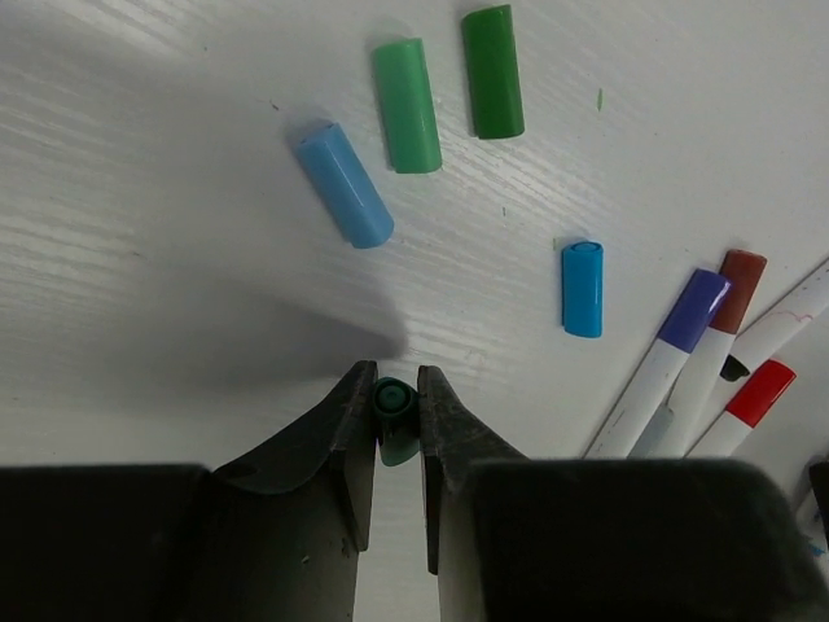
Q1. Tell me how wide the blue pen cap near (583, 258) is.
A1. 1.2cm

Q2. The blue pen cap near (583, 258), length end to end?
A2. 3.2cm

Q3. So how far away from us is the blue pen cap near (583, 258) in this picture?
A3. 15.7cm

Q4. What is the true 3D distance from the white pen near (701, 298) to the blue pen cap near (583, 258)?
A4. 5.9cm

